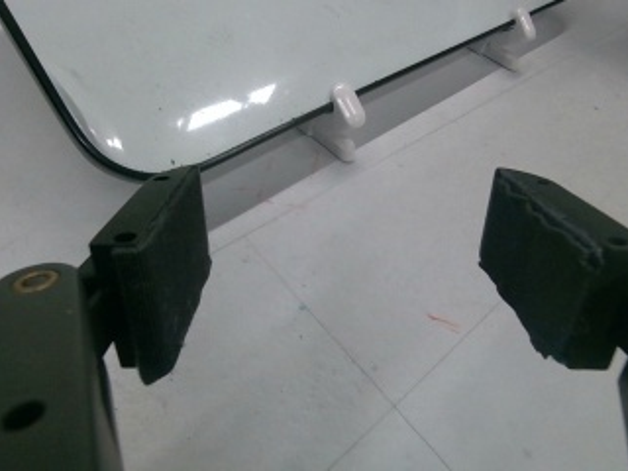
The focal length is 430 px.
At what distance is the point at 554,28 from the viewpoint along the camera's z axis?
0.362 metres

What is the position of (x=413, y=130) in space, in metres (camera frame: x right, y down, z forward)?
(0.058, -0.062, 0.250)

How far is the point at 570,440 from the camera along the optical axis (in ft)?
0.493

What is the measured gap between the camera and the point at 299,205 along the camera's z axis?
205 millimetres

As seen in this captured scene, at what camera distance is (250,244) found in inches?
7.38

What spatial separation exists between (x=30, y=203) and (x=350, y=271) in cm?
14.5

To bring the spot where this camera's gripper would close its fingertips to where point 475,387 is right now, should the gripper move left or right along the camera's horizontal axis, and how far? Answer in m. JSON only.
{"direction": "right", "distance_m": 0.055}

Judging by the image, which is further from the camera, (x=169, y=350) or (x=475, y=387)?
(x=475, y=387)

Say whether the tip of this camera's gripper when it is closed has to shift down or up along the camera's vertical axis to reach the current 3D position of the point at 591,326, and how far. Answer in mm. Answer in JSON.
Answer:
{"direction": "down", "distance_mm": 22}

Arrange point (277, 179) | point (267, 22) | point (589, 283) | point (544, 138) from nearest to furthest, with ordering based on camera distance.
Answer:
point (589, 283) < point (267, 22) < point (277, 179) < point (544, 138)

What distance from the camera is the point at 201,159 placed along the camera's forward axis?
172 mm

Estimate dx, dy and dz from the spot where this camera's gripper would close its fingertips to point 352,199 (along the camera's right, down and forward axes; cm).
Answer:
(1.3, -1.3, 10.3)

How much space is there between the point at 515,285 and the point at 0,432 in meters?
0.097

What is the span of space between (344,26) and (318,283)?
13.0 cm

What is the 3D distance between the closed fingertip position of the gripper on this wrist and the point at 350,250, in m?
0.085

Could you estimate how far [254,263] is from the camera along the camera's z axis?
181mm

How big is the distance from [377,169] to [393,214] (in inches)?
1.24

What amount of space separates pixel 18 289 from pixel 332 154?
17.7 centimetres

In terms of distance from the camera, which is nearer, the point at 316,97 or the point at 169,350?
the point at 169,350

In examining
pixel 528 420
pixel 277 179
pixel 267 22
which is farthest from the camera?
pixel 277 179

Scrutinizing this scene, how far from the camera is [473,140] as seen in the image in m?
0.252

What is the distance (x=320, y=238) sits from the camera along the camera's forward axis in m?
0.194

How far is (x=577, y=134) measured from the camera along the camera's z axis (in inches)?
10.57

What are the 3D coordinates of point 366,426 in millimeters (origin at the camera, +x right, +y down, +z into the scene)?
(18, 66, 145)

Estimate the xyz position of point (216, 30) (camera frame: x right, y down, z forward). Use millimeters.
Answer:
(-40, -86, 178)

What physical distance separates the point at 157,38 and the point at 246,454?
0.507 feet

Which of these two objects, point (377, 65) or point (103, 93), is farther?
point (377, 65)
